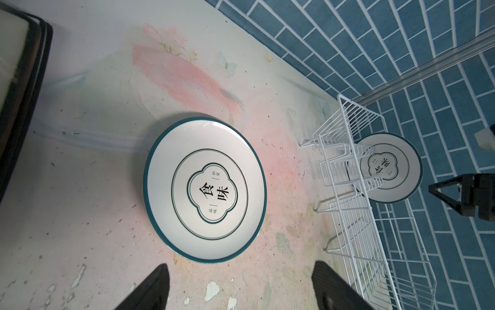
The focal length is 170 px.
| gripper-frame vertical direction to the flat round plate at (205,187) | down |
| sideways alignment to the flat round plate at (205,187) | 47 mm left |
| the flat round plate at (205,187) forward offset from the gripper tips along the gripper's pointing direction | 145 mm |
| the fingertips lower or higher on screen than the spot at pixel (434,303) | higher |
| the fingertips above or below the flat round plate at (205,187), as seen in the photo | below |
